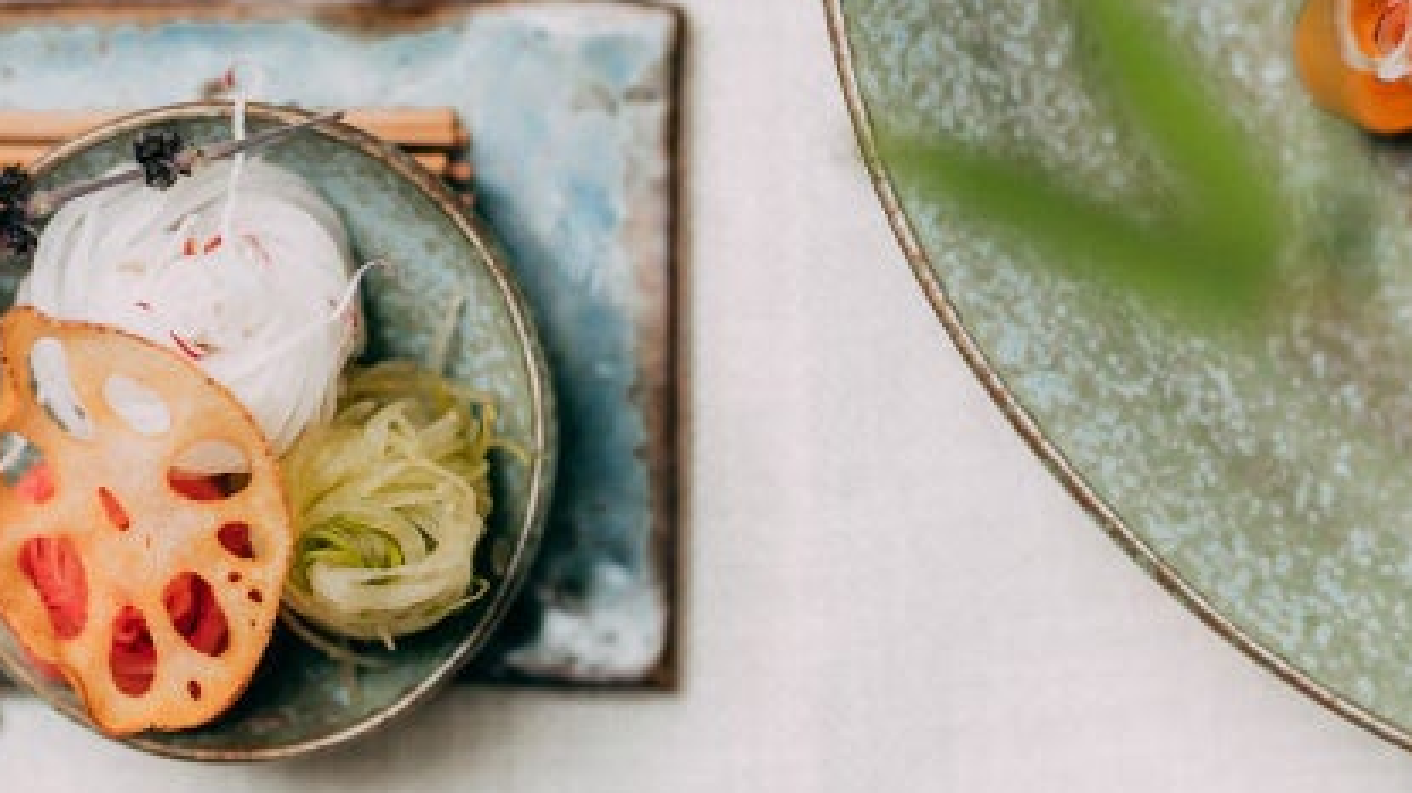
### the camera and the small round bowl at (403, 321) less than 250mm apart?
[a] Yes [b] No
b

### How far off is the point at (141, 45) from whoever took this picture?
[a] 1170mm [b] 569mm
b

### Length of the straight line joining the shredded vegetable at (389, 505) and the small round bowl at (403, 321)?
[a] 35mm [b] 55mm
a

